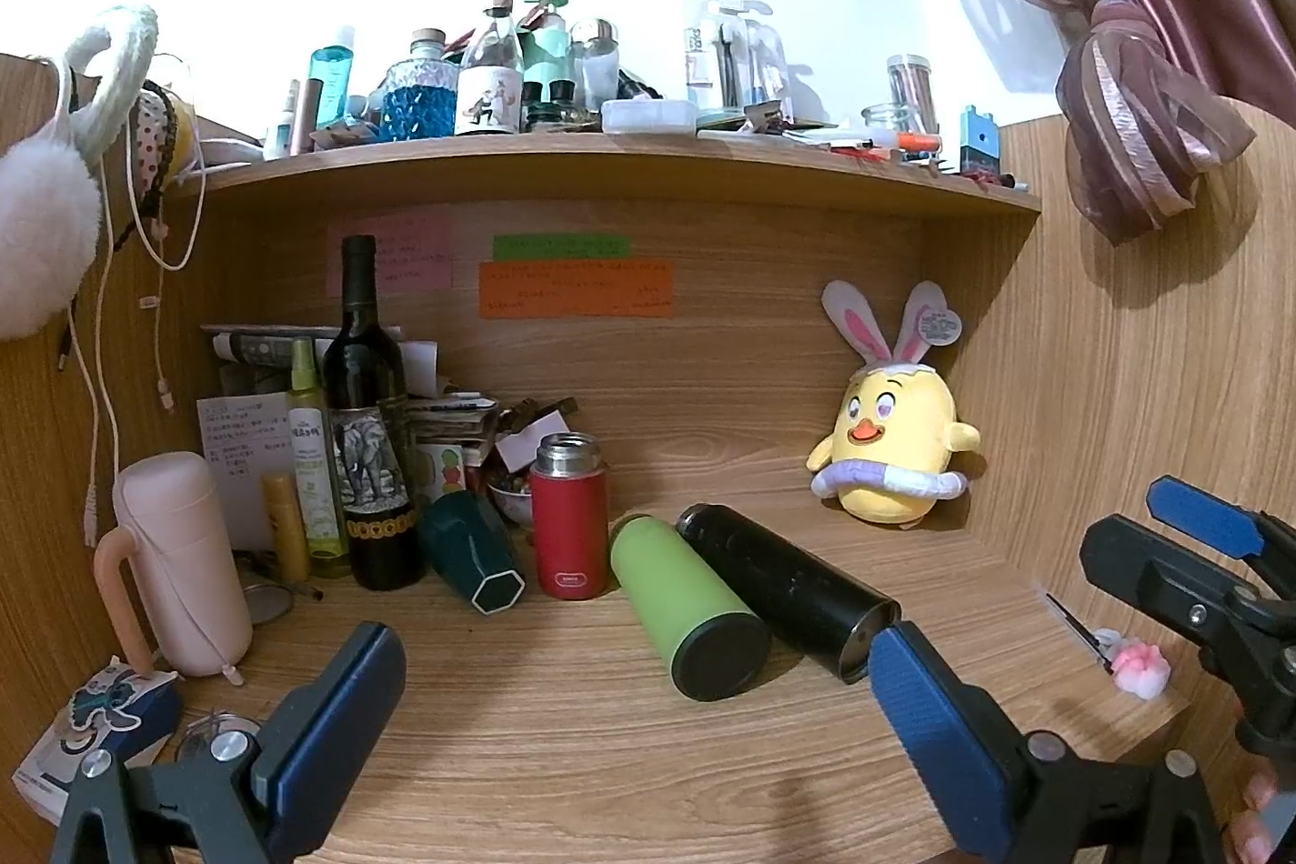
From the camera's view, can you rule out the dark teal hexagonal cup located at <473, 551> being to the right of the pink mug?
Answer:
No.
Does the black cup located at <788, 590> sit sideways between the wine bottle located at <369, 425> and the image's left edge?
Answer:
No.
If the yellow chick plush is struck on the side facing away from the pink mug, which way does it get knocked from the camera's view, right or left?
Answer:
Left.
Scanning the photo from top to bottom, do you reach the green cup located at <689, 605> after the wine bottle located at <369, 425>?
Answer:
Yes.
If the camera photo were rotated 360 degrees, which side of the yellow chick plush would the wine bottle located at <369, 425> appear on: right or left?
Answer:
Left.
